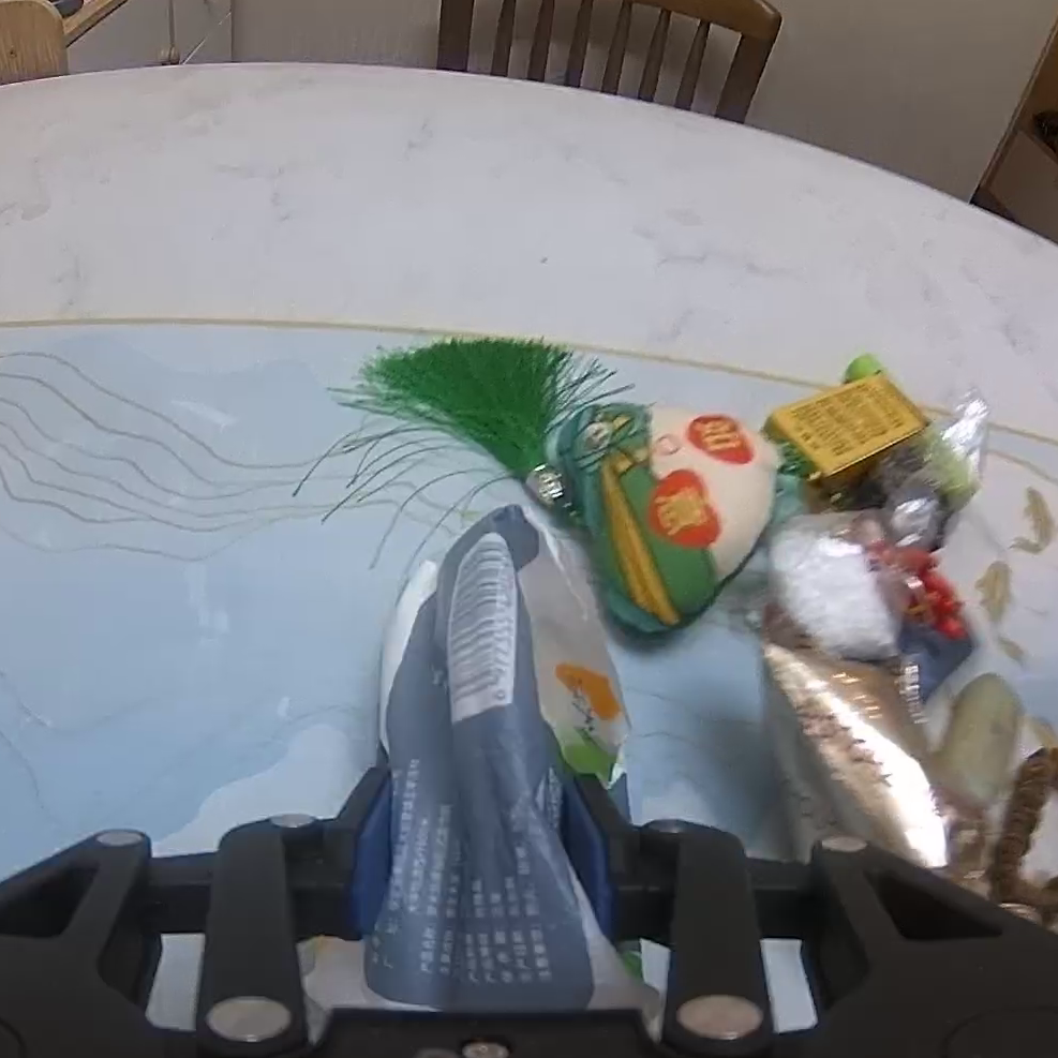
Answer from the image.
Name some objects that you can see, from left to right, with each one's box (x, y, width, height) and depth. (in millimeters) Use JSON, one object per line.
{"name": "white cabinet", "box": [182, 16, 52, 47], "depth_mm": 848}
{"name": "gold foil packet", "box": [763, 640, 223, 251], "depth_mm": 174}
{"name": "yellow small box", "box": [765, 374, 162, 105], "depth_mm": 265}
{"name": "green stone", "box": [938, 673, 86, 130], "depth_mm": 217}

